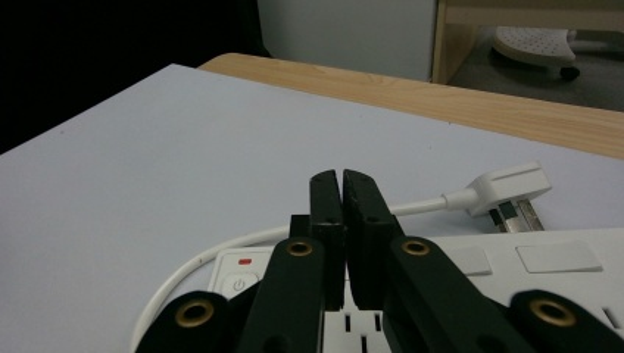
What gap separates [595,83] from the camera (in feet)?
4.260

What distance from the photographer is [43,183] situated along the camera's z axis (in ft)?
0.979

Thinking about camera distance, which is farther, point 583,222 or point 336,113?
point 336,113

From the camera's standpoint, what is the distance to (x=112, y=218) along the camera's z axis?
9.68 inches

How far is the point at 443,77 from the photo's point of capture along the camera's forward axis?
1391mm

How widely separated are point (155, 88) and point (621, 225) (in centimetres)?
47.0

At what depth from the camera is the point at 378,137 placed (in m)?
0.266

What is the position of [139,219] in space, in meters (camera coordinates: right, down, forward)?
(-0.130, 0.033, 0.240)

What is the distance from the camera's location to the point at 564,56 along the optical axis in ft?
4.371

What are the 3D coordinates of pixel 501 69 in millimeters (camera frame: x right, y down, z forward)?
(888, -498, 1488)

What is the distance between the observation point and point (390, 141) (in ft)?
0.851

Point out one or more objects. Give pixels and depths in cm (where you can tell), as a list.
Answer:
- plug (512,190): 16.6 cm
- power button (239,284)
- small red indicator (245,261): 16.5 cm

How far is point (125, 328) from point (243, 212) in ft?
0.314

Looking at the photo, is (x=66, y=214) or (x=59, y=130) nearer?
(x=66, y=214)

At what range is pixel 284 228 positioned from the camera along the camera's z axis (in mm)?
194

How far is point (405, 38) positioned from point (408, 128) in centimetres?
117.1

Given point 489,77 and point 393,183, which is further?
point 489,77

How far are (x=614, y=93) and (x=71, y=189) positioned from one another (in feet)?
5.627
